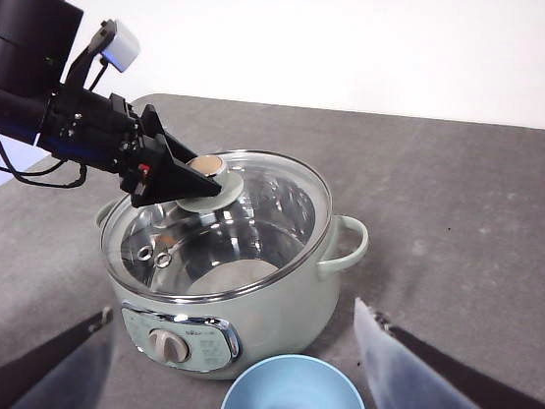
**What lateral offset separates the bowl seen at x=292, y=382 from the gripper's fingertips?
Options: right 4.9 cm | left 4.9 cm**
right 4.9 cm

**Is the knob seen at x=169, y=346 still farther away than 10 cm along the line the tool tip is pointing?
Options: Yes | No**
Yes

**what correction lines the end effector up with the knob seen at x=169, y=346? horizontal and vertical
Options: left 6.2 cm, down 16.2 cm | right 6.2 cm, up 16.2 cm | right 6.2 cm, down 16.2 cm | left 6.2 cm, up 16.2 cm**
left 6.2 cm, down 16.2 cm

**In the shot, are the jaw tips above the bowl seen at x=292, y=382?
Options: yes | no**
yes

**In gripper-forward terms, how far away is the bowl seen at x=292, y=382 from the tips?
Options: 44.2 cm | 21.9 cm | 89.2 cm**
21.9 cm

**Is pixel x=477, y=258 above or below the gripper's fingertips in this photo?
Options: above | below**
above

